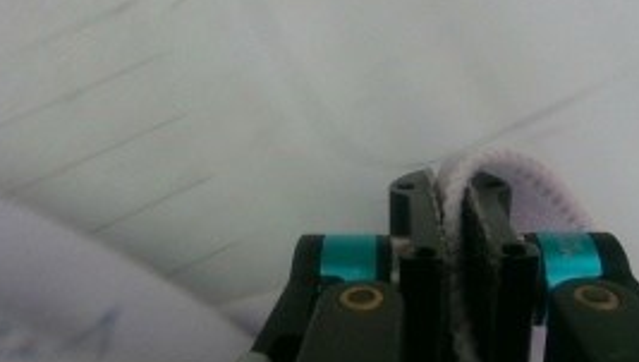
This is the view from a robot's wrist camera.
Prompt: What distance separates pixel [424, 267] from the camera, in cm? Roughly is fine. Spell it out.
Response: eight centimetres

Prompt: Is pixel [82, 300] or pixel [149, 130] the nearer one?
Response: pixel [82, 300]

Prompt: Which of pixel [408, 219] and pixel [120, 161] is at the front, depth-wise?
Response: pixel [408, 219]

